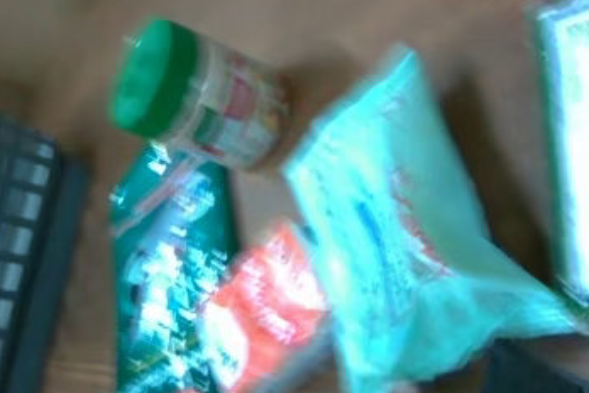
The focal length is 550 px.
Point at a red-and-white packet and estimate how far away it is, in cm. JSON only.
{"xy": [266, 339], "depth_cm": 23.1}
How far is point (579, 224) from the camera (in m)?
0.14
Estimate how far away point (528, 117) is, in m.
0.19
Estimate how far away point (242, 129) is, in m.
0.30
